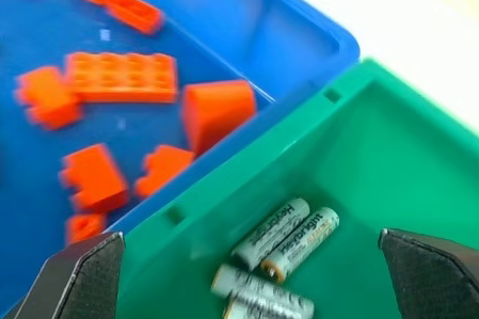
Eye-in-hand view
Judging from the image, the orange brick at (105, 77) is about 6cm long.
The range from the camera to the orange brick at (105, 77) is 24cm.
